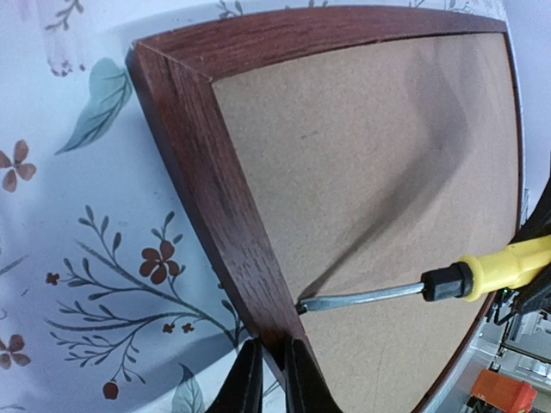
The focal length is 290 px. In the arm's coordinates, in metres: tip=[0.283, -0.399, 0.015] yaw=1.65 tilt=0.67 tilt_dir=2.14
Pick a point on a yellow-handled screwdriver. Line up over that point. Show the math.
Yellow-handled screwdriver: pixel (511, 268)
Going straight down, the gripper lands at: (255, 335)
Gap right in the picture: about 0.077 m
Gap up in the picture: about 0.025 m
Picture right, in the arm's axes = (cos(yaw), sin(yaw)) = (cos(1.65), sin(1.65)) = (-0.079, 0.997)
Picture up, in the arm's axes = (-sin(yaw), cos(yaw)) = (-0.997, -0.079)
Move = gap right * picture right + gap up * picture up = 0.077 * (-0.079, 0.997) + 0.025 * (-0.997, -0.079) = (-0.031, 0.075) m
Target = tip + move = (0.283, -0.399) + (-0.031, 0.075) = (0.252, -0.324) m
Distance to move = sqrt((-0.031)^2 + 0.075^2) = 0.081 m
Lined up already (within 0.02 m)? 0.081 >= 0.02, so no
